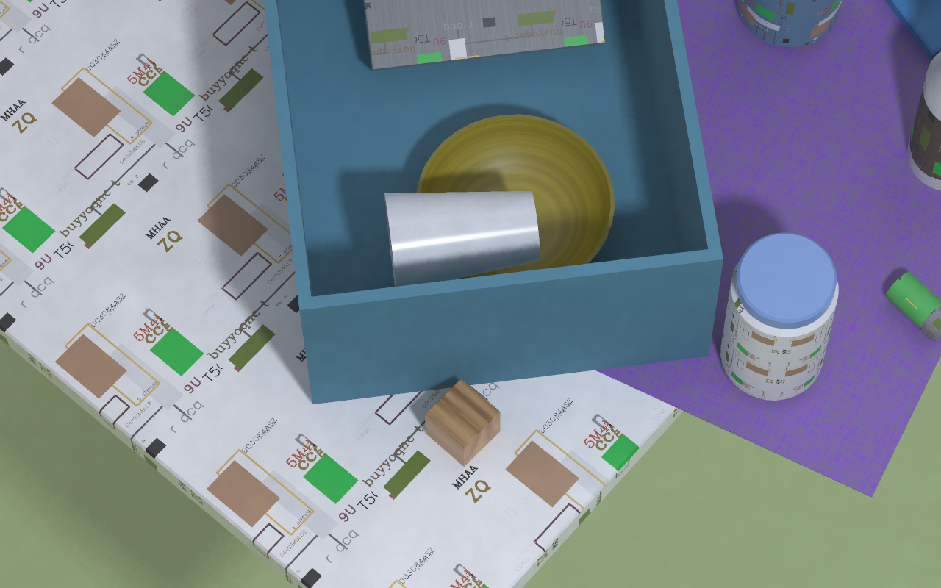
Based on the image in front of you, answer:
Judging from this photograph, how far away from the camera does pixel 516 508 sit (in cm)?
231.3

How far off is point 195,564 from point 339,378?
92.5cm

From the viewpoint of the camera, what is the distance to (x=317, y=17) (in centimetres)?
248.5

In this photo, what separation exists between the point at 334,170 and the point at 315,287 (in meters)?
0.101

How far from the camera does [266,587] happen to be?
318.2cm

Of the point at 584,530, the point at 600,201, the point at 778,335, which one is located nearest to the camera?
the point at 778,335

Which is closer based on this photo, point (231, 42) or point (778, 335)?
point (778, 335)

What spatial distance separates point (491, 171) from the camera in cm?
241.7

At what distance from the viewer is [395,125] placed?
244.4cm

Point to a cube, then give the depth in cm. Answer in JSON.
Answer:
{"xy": [462, 422], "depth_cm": 230.0}

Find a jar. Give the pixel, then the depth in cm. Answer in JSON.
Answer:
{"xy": [778, 316], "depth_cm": 222.0}

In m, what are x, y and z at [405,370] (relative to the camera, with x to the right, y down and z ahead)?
(-0.048, 0.056, 2.313)

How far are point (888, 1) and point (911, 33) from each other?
3.3 centimetres

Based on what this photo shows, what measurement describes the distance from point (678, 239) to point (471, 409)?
0.720 ft

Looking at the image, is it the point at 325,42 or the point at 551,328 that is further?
the point at 325,42

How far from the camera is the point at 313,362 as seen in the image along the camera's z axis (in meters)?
2.280

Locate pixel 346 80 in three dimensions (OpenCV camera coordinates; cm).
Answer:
(-9.7, -16.7, 246.1)

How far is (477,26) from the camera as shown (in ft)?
7.969

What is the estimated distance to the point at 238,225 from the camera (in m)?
2.413
